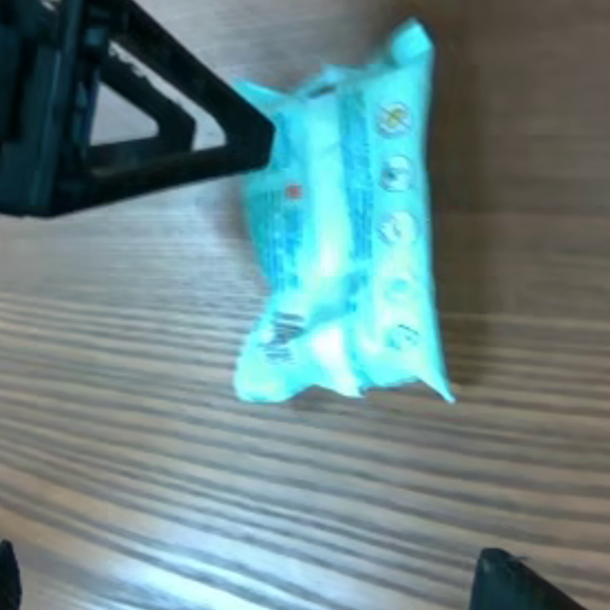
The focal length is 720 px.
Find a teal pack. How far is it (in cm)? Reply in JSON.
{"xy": [345, 334], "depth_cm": 25.0}
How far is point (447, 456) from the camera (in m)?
0.26
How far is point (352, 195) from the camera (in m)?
0.25
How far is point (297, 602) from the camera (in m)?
0.29
